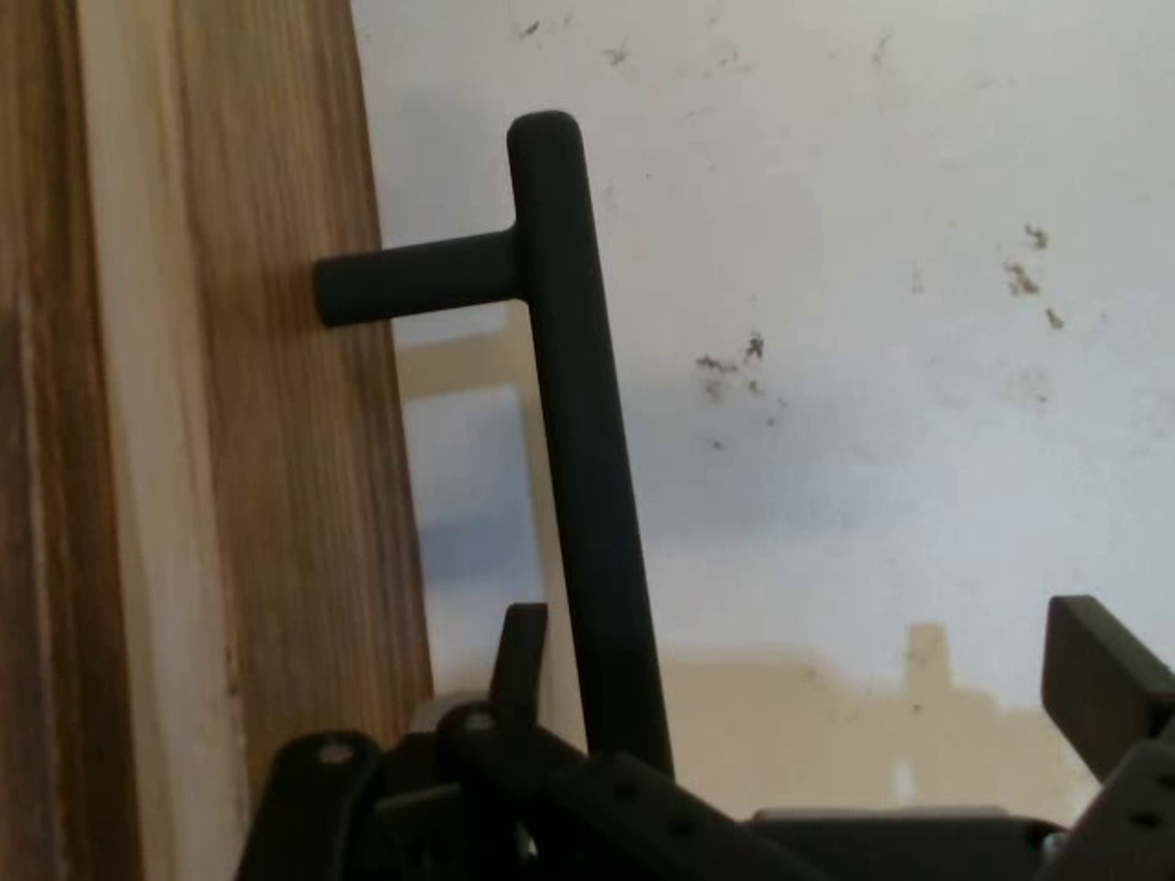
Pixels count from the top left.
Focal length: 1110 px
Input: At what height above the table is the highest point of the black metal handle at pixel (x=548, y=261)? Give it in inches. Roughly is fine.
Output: 3
